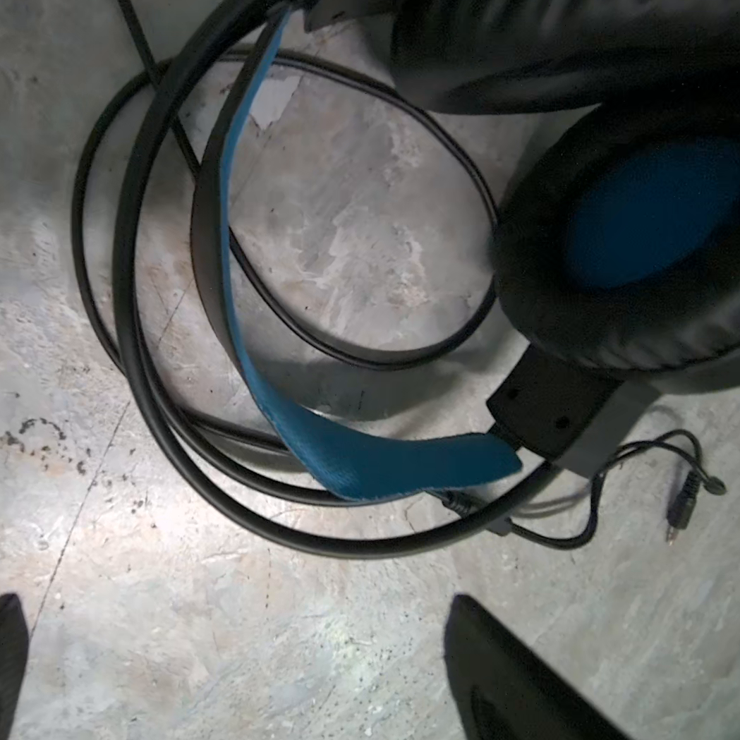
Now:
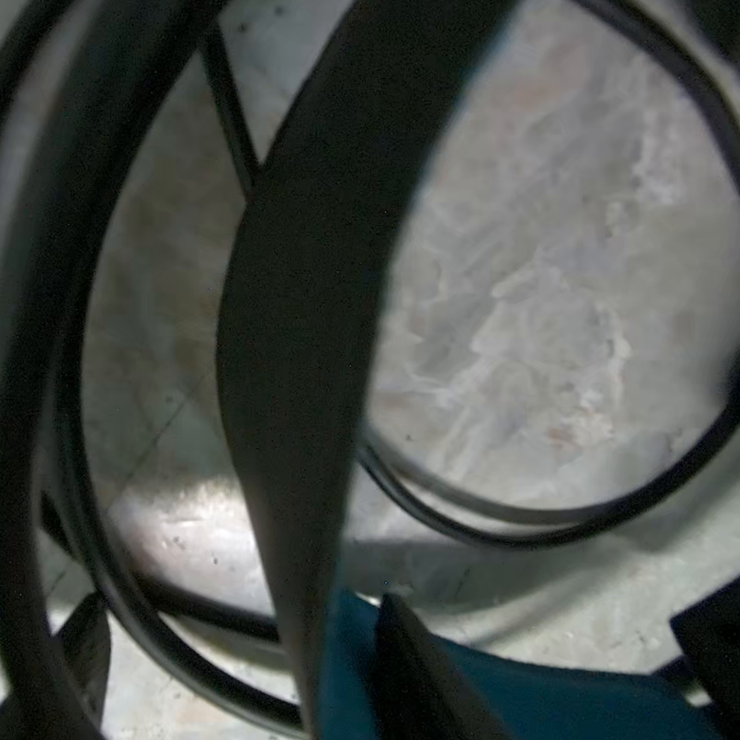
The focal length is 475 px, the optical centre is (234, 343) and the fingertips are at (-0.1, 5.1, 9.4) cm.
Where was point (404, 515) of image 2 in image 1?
[314, 350]
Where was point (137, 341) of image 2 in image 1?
[156, 263]
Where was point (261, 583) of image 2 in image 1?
[239, 403]
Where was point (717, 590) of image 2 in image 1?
[507, 377]
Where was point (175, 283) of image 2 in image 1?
[171, 232]
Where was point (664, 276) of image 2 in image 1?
[428, 204]
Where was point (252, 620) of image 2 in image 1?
[238, 429]
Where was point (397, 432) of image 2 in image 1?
[299, 305]
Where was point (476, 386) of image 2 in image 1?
[338, 274]
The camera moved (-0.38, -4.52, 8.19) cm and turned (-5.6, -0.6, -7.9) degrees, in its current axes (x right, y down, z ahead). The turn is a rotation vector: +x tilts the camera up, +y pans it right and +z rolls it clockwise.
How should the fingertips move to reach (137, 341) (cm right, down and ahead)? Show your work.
In image 1: (156, 263)
Lens distortion: small
With the camera's turn undone = (156, 263) rotated by (5.6, 0.6, 7.9) degrees = (175, 205)
Shift in y = 205 - 341 = -136 px
Pixels from centre = 205 - 343 = -138 px
Depth = (focal length * move down - pixels from centre * move ahead) / shift = (475 * (-4.52) - (-138) * 8.19) / (-136) = (-2147 - (-1130.22)) / (-136) = -1016.78 / (-136) = 7.5 cm
Right of the camera = (x - centre x) * depth / focal length = (137 - 234) * 7.5 / 475 = -1.5 cm
Down from the camera = (y - centre y) * depth / focal length = (341 - 343) * 7.5 / 475 = 0.0 cm
Offset = (right, down, depth) - fingertips = (-1.5, 0.0, 7.5) - (-0.1, 5.1, 9.4) = (-1.4, -5.1, -1.9) cm
Between the fingers? no
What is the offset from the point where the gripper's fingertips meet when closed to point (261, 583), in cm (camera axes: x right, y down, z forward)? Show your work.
In image 1: (239, 403)
Lens distortion: small
With the camera's turn undone = (239, 403) rotated by (5.6, 0.6, 7.9) degrees = (239, 357)
Shift in y = 357 - 583 = -226 px
Pixels from centre = 357 - 343 = 14 px
Depth = (focal length * move down - pixels from centre * move ahead) / shift = (475 * (-4.52) - 14 * 8.19) / (-226) = (-2147 - 114.66) / (-226) = -2261.66 / (-226) = 10.0 cm
Right of the camera: about 0.6 cm
Down from the camera: about 4.7 cm
Offset = (right, down, depth) - fingertips = (0.6, 4.7, 10.0) - (-0.1, 5.1, 9.4) = (0.7, -0.4, 0.6) cm
Between the fingers? maybe
